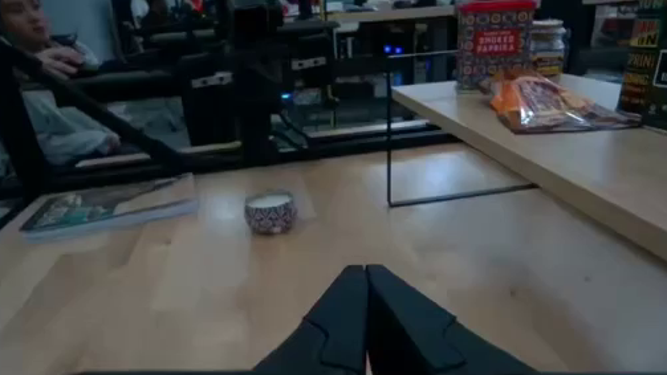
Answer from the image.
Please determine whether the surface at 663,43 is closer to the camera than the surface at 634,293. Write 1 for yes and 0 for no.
1
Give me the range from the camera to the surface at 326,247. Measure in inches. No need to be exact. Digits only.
18
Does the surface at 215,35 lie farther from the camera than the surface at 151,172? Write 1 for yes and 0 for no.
0
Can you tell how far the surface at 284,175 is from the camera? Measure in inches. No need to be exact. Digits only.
27
